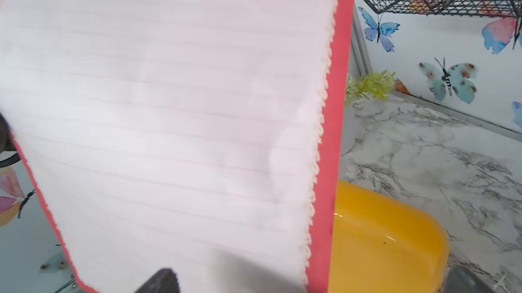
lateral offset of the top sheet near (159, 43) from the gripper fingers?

left by 5.2 centimetres

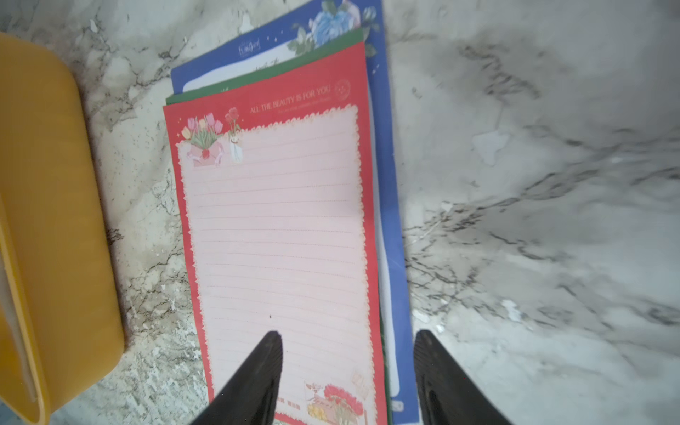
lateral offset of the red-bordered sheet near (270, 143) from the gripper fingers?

left by 5.1 centimetres

